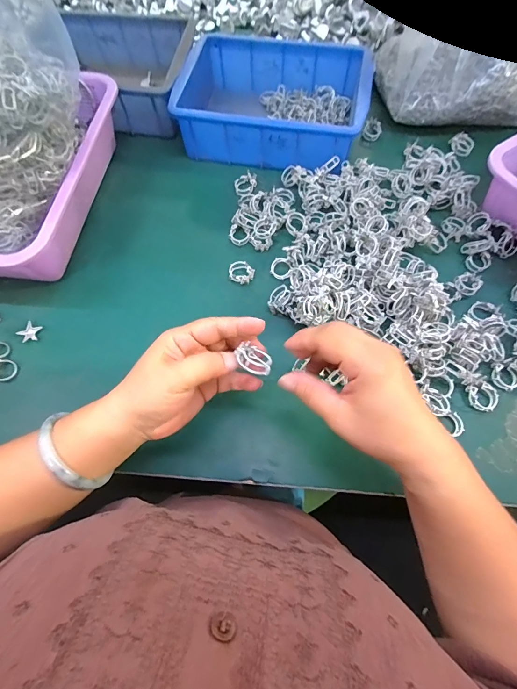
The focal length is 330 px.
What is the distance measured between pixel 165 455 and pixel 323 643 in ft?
0.647

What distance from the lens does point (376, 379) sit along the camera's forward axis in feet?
0.691

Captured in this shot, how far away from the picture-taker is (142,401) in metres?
0.243

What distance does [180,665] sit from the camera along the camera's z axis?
0.489 ft

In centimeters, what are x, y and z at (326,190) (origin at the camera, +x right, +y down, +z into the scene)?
(8.6, -19.2, 41.6)

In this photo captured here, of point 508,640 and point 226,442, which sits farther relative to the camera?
point 226,442

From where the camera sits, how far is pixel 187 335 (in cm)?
26.1

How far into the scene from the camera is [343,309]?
0.338m

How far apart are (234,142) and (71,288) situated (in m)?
0.282

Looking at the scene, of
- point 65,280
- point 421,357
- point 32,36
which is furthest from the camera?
point 32,36

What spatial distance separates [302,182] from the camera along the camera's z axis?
1.422 feet

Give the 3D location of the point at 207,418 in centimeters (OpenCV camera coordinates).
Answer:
(-5.1, 7.5, 33.8)

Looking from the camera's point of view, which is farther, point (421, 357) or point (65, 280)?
point (65, 280)

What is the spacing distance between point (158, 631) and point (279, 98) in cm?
59.9

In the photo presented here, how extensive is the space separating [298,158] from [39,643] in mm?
500

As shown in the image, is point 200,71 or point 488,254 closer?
point 488,254

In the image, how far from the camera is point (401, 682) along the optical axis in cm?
15.5

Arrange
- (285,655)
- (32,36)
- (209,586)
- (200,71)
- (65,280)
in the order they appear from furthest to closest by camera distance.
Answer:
(32,36), (200,71), (65,280), (209,586), (285,655)

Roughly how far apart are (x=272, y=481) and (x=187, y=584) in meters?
0.139

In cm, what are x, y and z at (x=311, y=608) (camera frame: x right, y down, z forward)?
(2.8, 14.2, 18.0)

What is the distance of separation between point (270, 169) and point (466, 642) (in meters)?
0.526

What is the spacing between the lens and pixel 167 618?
163 millimetres

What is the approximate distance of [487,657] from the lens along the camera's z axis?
0.215 metres
